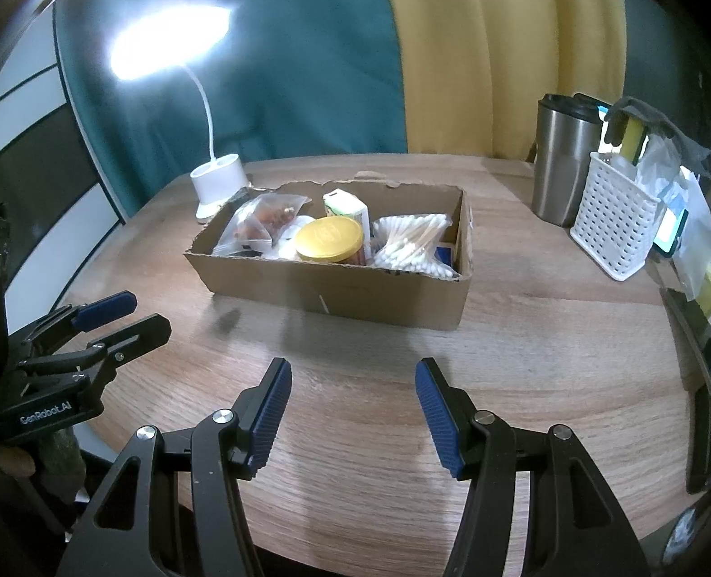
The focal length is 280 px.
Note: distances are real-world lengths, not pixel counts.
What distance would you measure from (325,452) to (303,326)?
0.11m

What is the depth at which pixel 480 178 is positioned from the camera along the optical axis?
0.39 meters

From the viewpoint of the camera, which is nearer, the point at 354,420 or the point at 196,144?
the point at 354,420

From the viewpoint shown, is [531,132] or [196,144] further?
[196,144]

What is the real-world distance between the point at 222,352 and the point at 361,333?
13.0cm

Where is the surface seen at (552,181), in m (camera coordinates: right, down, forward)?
(0.241, -0.131, 0.260)

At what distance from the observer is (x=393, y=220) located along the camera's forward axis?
24.4 centimetres

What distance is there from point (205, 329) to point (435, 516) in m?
0.26

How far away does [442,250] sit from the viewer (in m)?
0.25

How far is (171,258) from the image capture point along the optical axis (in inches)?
13.77

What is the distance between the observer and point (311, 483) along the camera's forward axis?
153 millimetres

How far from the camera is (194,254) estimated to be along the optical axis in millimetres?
227

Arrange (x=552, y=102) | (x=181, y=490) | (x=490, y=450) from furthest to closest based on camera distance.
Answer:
(x=552, y=102), (x=181, y=490), (x=490, y=450)

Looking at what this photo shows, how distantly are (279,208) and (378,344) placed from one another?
0.534 ft

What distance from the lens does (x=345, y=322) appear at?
24.1 centimetres

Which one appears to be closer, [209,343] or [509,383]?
[509,383]

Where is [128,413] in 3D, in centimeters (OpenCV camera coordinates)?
(-23.2, 12.6, 19.2)

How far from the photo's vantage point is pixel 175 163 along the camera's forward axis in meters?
0.58

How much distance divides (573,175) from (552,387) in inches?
9.54

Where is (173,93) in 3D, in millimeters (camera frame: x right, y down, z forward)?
(-406, -442, 406)

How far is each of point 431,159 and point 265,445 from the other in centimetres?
50.1

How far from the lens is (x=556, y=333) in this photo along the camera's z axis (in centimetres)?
19.7

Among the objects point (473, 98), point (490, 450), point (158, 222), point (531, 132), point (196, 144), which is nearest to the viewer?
point (490, 450)
